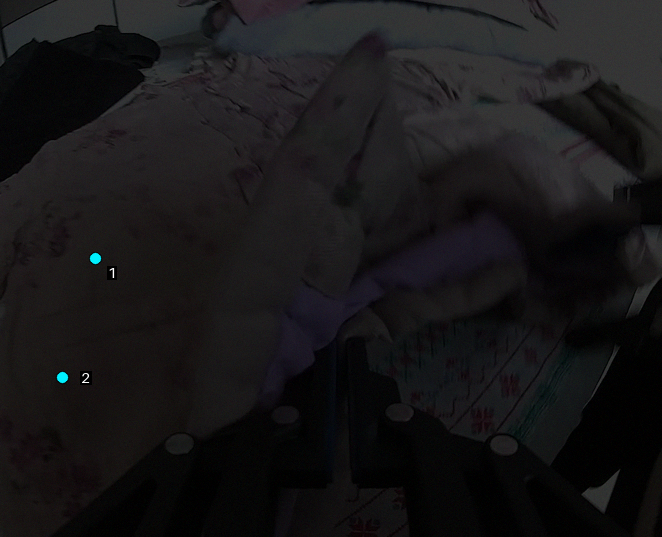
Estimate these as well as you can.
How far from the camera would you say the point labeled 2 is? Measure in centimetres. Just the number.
13.9

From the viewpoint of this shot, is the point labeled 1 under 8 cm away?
Nope.

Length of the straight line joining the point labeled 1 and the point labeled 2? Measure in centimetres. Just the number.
8.9

